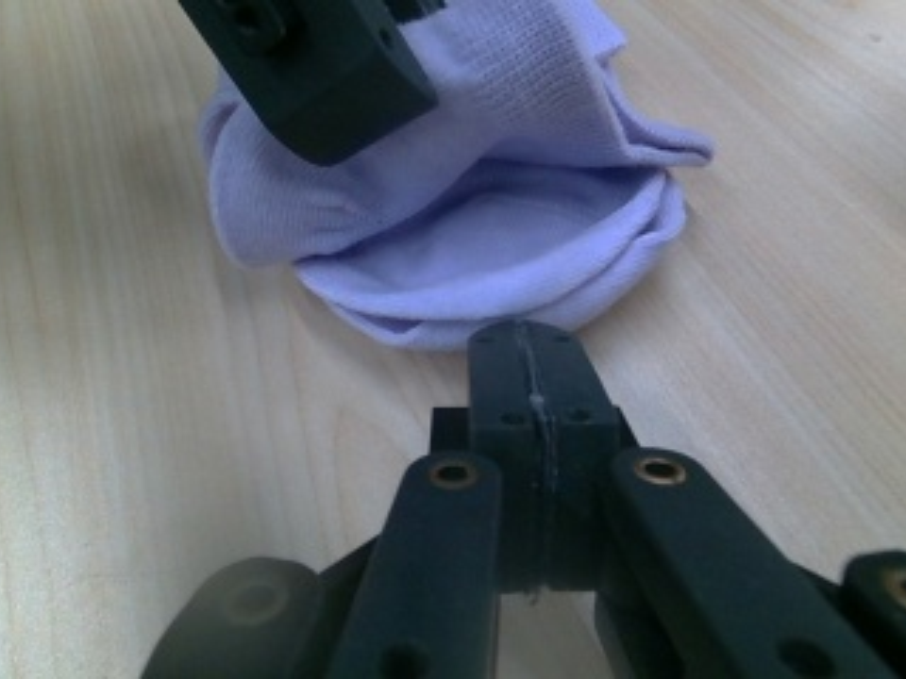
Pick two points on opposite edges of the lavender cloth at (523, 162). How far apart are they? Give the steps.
Real span ~ 9.5 cm
Endpoints: (213, 215), (695, 133)
Span in the image = sqrt((695 - 213)**2 + (215 - 133)**2) = 489 px
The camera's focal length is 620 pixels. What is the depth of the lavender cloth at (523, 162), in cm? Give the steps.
Distance = focal length * real span / span in the image = 620 * 9.5 / 489 = 12.0 cm
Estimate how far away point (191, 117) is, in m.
0.17
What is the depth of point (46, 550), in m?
0.11
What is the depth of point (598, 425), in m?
0.07
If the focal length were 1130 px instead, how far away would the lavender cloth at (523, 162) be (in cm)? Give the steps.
Distance = focal length * real span / span in the image = 1130 * 9.5 / 489 = 22.0 cm
